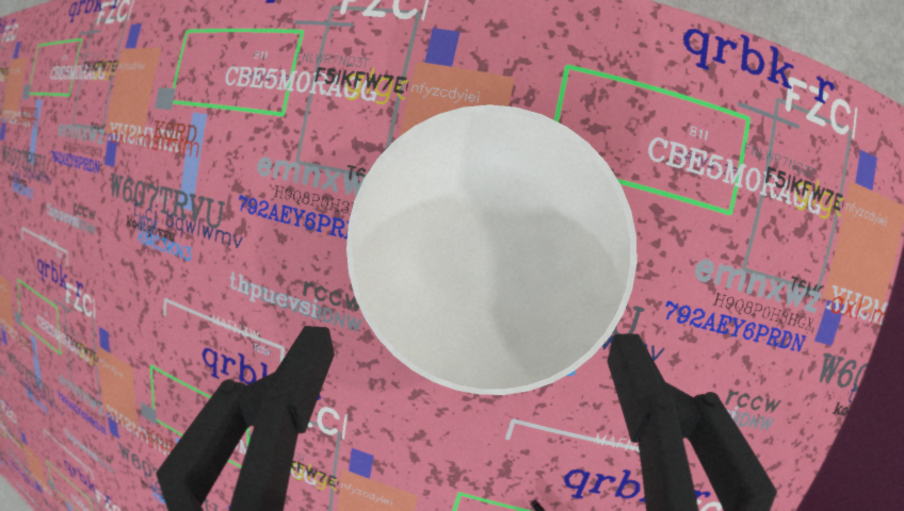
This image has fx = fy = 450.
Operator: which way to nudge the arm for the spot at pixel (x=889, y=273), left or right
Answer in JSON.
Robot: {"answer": "right"}
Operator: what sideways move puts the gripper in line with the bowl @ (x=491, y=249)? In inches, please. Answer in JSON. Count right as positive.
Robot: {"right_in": 0.4}
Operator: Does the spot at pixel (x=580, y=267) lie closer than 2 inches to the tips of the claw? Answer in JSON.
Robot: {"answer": false}
